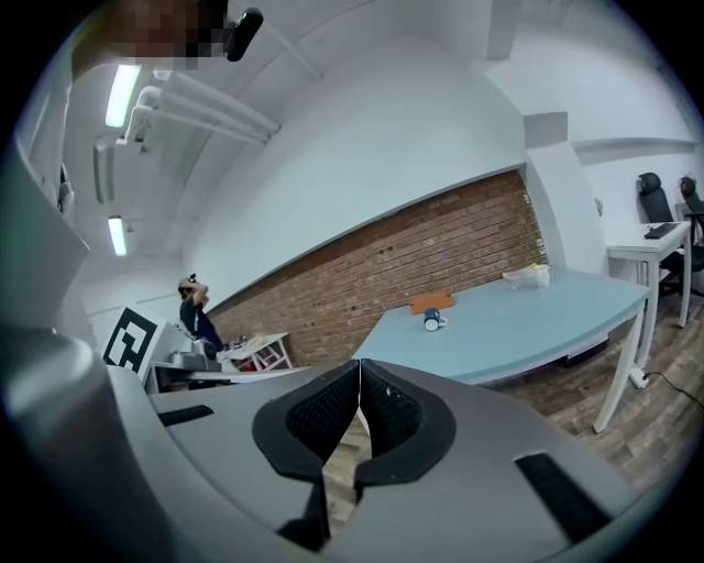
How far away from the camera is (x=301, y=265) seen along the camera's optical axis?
4.882ft

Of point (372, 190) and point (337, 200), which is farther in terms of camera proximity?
point (337, 200)

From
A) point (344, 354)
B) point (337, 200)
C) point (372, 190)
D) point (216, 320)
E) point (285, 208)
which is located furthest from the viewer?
point (216, 320)

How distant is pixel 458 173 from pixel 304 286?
149.5cm

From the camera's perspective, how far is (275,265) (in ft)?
4.743

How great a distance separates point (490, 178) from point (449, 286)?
2.594 feet

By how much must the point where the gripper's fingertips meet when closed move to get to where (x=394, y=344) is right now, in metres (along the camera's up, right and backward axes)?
(-0.216, 0.150, -0.577)

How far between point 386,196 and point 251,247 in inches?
57.25

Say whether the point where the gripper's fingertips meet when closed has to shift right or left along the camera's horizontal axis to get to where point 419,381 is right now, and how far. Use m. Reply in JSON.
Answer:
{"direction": "right", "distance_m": 0.039}

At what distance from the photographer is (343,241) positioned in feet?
4.241

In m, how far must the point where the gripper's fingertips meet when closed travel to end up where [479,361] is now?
0.470

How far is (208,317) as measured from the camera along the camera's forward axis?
2687 millimetres

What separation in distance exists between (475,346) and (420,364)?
18.7 centimetres

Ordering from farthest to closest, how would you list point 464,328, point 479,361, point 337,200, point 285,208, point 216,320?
1. point 216,320
2. point 285,208
3. point 337,200
4. point 464,328
5. point 479,361

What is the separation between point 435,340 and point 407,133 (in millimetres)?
1233

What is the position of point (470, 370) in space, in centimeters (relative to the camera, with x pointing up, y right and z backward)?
(-23.7, 29.5, -37.2)

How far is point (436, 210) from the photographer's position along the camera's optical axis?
100.7 cm

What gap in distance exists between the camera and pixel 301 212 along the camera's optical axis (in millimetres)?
1245

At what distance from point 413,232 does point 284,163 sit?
1.297 m

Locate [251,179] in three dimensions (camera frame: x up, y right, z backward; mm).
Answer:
(1105, -1180, -1426)

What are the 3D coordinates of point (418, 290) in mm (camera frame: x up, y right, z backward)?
(-60, 407, -1142)

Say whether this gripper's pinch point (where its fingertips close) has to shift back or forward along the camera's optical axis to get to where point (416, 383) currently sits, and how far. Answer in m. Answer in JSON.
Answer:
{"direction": "back", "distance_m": 0.027}

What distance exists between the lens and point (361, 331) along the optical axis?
1.367 m

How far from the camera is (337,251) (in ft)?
4.356

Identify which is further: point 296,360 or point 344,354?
point 296,360

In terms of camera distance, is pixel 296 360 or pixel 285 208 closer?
pixel 285 208

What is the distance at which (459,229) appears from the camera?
97.2 centimetres
